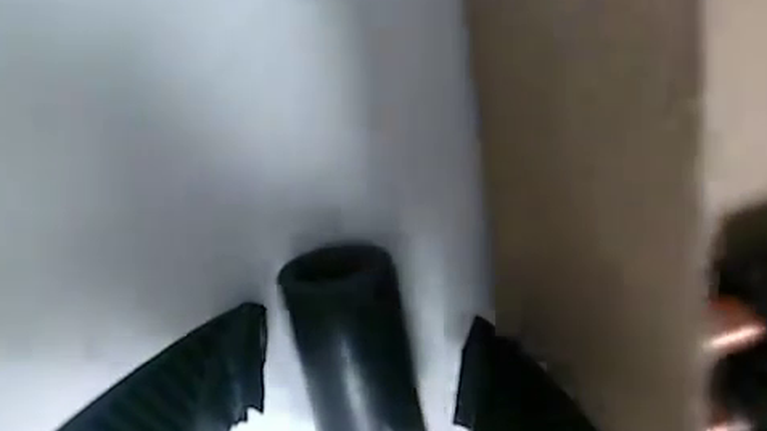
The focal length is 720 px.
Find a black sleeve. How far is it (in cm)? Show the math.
Location: (351, 361)
Endpoints: (304, 377), (411, 349)
Span in pixels = sqrt((411 - 304)**2 + (377 - 349)**2) = 111 px
Real span ~ 2.0 cm
Distance = focal length * real span / span in pixels = 720 * 2.0 / 111 = 13.0 cm
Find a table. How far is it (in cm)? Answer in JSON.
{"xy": [15, 87], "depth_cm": 11.0}
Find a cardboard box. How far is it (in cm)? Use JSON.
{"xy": [579, 87], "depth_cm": 9.5}
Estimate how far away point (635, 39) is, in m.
0.083
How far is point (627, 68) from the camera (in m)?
0.085
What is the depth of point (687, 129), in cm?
7.9
